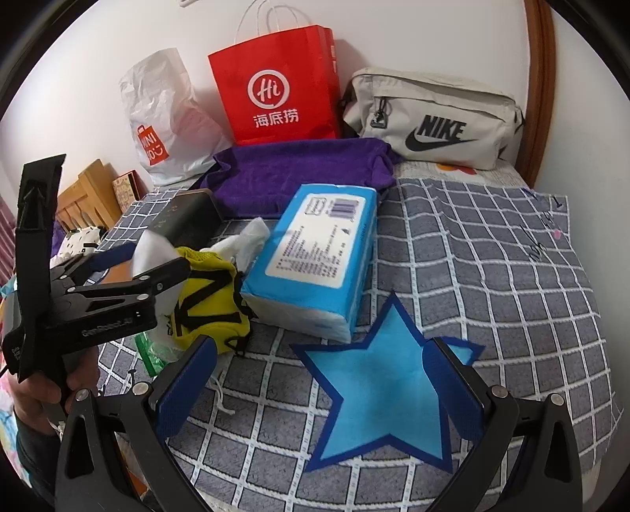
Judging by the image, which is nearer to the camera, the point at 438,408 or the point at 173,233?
the point at 438,408

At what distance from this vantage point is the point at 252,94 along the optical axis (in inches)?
14.63

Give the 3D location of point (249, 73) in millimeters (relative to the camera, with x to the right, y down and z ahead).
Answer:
(-135, -369, 337)

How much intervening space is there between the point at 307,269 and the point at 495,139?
437 mm

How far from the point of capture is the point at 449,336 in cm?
17.9

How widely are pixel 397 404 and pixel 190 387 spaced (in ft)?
0.489

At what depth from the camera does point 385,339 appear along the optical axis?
20.0cm

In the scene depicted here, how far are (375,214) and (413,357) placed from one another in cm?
14.9

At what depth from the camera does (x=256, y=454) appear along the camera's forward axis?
0.147 meters

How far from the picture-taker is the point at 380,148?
0.361m

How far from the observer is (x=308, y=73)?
0.330 metres

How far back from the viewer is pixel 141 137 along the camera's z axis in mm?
374

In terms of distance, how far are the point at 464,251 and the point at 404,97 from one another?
0.293m

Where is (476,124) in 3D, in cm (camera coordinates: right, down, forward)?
(28.2, -25.9, 31.3)

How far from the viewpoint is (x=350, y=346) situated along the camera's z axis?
20.1cm

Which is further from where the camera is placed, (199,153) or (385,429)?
(199,153)

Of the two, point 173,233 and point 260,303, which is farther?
point 173,233
